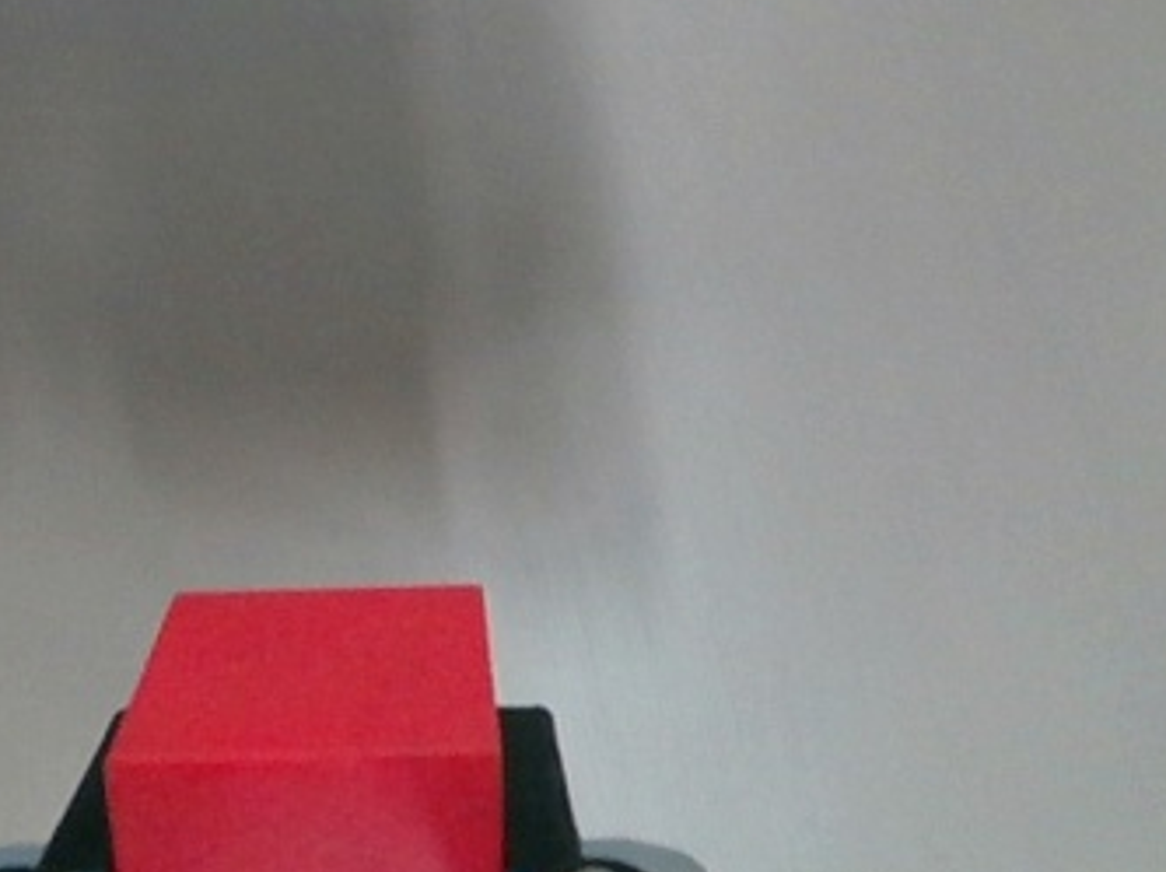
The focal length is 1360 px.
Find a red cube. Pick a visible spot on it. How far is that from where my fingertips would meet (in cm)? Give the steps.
Where the fingertips would meet: at (332, 779), depth ~ 16.4 cm
Red cube: at (313, 845), depth ~ 12.0 cm
Forward = object depth - fingertip depth = 12.0 - 16.4 = -4.4 cm
Right of the fingertips ~ 0.1 cm
Down from the fingertips ~ -1.0 cm
Total distance = sqrt(forward**2 + right**2 + down**2) = sqrt((-4.4)**2 + 0.1**2 + (-1.0)**2) = 4.5 cm
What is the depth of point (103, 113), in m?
0.23
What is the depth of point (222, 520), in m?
0.23
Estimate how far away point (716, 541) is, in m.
0.23
